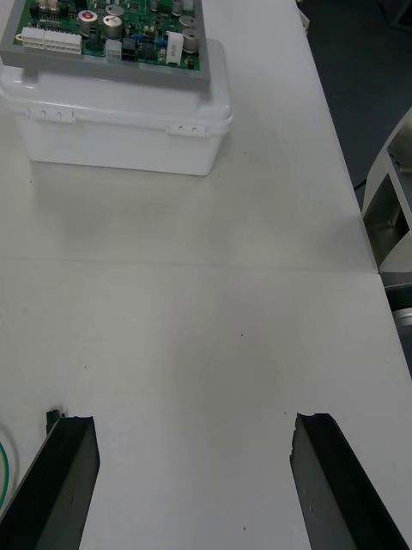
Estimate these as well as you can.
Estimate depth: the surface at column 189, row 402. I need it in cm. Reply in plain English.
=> Seen from the camera, the surface at column 189, row 402 lies at a depth of 33.3 centimeters.
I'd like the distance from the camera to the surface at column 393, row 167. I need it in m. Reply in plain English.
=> The camera sees the surface at column 393, row 167 at a depth of 0.397 meters.
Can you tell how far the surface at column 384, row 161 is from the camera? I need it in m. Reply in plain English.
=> Seen from the camera, the surface at column 384, row 161 lies at a depth of 0.413 meters.
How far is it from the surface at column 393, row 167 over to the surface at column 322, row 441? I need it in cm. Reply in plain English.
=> In the real scene, the surface at column 393, row 167 and the surface at column 322, row 441 are separated by 39.4 centimeters, point to point.
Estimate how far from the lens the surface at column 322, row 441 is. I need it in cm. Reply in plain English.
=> The z-distance from the camera to the surface at column 322, row 441 is 10.1 centimeters.
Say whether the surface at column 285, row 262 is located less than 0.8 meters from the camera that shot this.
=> yes
